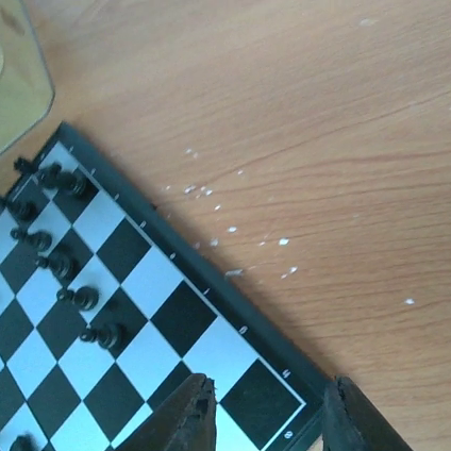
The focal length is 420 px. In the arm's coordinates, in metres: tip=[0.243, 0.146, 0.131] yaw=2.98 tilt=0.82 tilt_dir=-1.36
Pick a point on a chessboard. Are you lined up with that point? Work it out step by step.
Chessboard: pixel (26, 377)
Spot straight below the gripper: (364, 378)
Gap right in the picture ≈ -0.208 m
Gap up in the picture ≈ -0.002 m
Picture right, in the arm's axes = (cos(yaw), sin(yaw)) = (cos(2.98), sin(2.98)) = (-0.987, 0.161)
Picture up, in the arm's axes = (-sin(yaw), cos(yaw)) = (-0.161, -0.987)
Move = gap right × picture right + gap up × picture up = -0.208 × (-0.987, 0.161) + (-0.002) × (-0.161, -0.987) = (0.206, -0.032) m
Goal = tip + move = (0.243, 0.146) + (0.206, -0.032) = (0.449, 0.114) m
Distance to move = √(0.206² + (-0.032)²) = 0.208 m
Lined up (within 0.02 m)? 0.208 ≥ 0.02, so no
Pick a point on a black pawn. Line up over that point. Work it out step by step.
Black pawn: pixel (39, 240)
Spot straight below the gripper: (364, 378)
Gap right in the picture ≈ -0.202 m
Gap up in the picture ≈ 0.086 m
Picture right, in the arm's axes = (cos(yaw), sin(yaw)) = (cos(2.98), sin(2.98)) = (-0.987, 0.161)
Picture up, in the arm's axes = (-sin(yaw), cos(yaw)) = (-0.161, -0.987)
Move = gap right × picture right + gap up × picture up = -0.202 × (-0.987, 0.161) + 0.086 × (-0.161, -0.987) = (0.186, -0.117) m
Goal = tip + move = (0.243, 0.146) + (0.186, -0.117) = (0.429, 0.029) m
Distance to move = √(0.186² + (-0.117)²) = 0.220 m
Lined up already (within 0.02 m)? 0.220 ≥ 0.02, so no
